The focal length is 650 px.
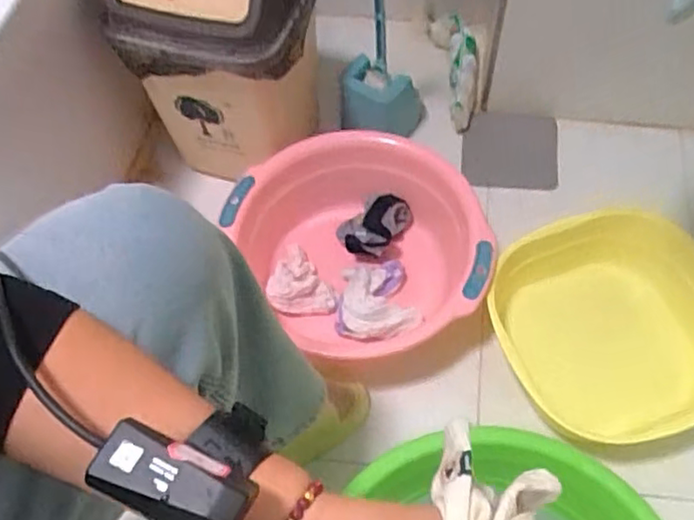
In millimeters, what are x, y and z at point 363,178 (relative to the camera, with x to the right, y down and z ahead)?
(24, -116, 942)

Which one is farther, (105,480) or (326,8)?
(326,8)

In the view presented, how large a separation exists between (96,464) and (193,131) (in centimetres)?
74.2

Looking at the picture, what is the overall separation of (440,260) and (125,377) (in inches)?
26.73

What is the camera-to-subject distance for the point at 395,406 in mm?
848

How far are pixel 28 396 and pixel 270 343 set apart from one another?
0.879 feet

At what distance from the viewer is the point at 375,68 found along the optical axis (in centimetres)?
101.7

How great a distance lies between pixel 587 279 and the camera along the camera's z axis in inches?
34.34

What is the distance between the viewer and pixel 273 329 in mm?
561

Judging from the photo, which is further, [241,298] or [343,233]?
[343,233]

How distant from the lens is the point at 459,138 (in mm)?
1067

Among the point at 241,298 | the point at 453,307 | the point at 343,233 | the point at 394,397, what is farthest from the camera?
the point at 343,233

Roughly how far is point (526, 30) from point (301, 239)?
1.508 ft

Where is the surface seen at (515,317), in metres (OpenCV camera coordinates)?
(0.229, 0.078, 0.869)

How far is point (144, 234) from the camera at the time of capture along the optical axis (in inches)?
16.55

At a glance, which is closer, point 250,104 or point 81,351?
point 81,351

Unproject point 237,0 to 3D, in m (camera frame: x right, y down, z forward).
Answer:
(-0.122, -0.290, 0.761)

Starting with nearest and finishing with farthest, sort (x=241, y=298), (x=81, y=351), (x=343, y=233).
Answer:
(x=81, y=351) → (x=241, y=298) → (x=343, y=233)

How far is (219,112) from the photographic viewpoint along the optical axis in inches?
35.08

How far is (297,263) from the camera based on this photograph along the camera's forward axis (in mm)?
920

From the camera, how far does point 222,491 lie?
0.272 m

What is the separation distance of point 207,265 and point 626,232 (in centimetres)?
63.2

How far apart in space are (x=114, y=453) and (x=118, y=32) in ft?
2.153
